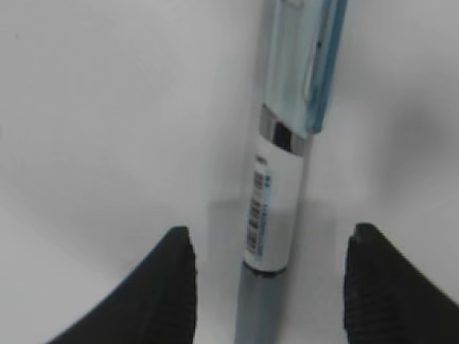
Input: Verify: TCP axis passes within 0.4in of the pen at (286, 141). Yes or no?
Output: No
